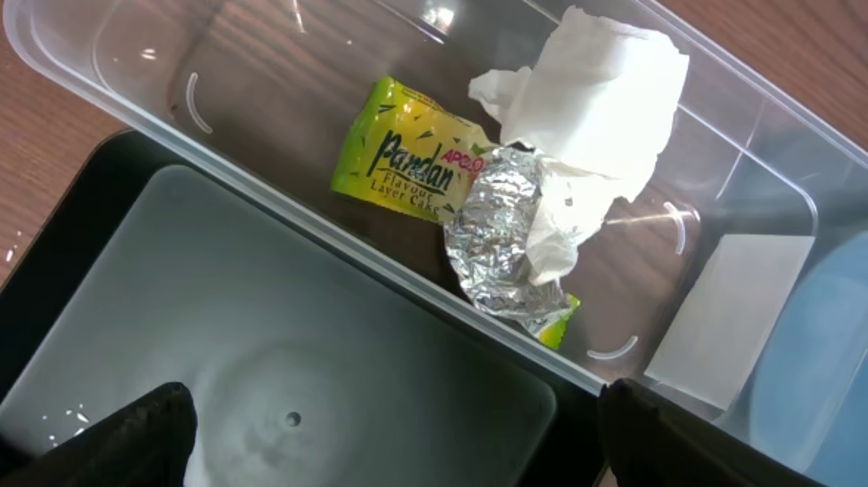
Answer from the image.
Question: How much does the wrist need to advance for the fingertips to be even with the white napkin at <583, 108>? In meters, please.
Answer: 0.133

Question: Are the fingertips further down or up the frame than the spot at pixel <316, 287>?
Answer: down

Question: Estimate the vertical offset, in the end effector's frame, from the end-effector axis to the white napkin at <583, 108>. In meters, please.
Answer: 0.032 up

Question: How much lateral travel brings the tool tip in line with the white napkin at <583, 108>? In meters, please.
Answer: 0.078 right

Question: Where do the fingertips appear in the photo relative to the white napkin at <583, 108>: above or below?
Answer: below

